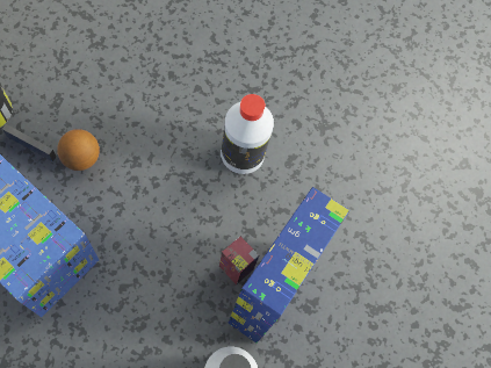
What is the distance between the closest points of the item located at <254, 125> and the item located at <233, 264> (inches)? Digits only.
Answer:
4.5
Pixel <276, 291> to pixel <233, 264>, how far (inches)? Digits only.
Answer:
5.9
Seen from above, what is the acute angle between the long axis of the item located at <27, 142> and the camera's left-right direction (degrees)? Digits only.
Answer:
28
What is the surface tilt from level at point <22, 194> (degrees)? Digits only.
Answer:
0
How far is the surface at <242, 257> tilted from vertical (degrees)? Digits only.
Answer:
90
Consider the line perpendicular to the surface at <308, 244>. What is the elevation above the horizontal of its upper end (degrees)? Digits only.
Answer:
90
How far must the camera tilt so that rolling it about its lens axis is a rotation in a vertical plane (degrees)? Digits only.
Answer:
66
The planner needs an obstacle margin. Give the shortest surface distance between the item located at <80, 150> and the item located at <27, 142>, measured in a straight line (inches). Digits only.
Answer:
0.3
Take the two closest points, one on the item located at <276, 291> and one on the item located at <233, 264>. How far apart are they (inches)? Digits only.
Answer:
0.5
